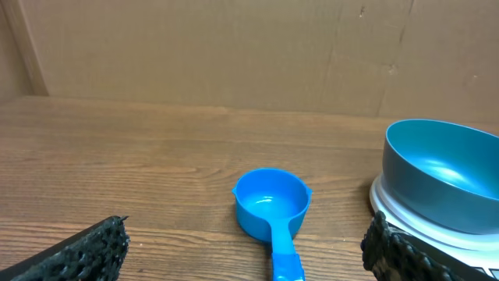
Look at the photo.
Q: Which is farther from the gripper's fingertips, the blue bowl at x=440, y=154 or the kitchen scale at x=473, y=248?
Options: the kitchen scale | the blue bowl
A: the blue bowl
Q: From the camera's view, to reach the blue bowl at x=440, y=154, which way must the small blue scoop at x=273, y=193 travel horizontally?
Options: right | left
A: right
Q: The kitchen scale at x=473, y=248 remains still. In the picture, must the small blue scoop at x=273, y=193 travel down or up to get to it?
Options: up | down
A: down
